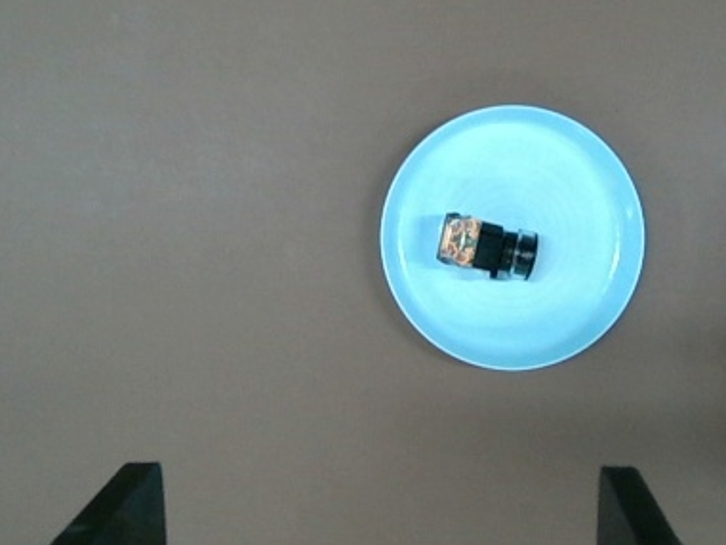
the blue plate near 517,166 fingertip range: 0.390 m.
